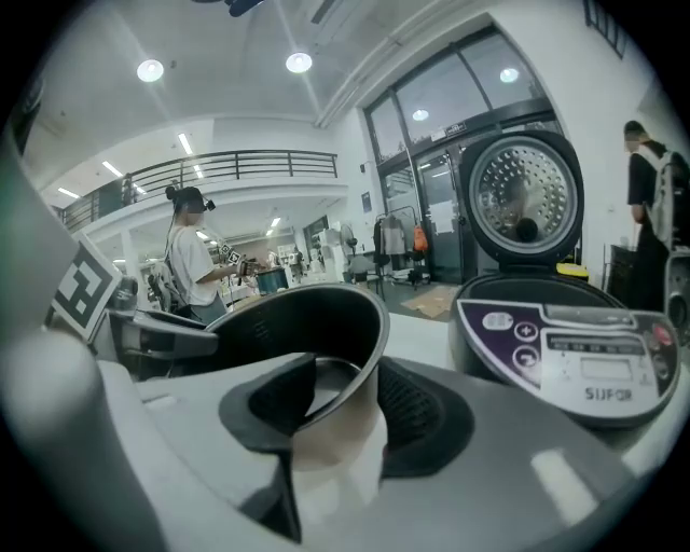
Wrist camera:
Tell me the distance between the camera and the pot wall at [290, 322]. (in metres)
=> 0.19 metres, roughly.
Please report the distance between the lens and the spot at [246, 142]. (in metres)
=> It's about 2.74 metres away.
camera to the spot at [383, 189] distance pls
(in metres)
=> Depth: 3.45 metres.
